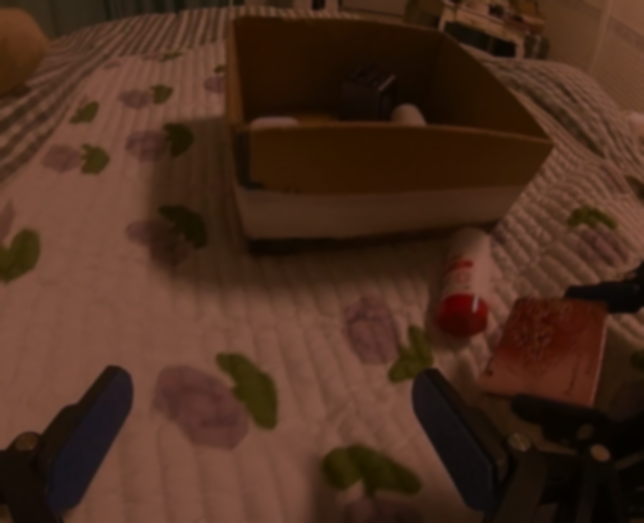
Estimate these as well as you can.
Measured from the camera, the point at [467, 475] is 69 millimetres away.
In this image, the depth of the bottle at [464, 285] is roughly 200 millimetres.
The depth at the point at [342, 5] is 1447 millimetres.
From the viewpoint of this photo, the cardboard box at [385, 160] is 161 millimetres away.
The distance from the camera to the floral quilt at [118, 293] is 140 millimetres.
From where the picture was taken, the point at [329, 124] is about 138 millimetres away.
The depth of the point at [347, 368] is 171 millimetres.
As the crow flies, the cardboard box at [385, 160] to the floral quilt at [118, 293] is 146 millimetres.
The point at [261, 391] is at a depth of 146 millimetres.
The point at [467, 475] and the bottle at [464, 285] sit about 145 millimetres from each other.
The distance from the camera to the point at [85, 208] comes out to 160 millimetres.
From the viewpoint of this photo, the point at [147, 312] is 146 millimetres away.
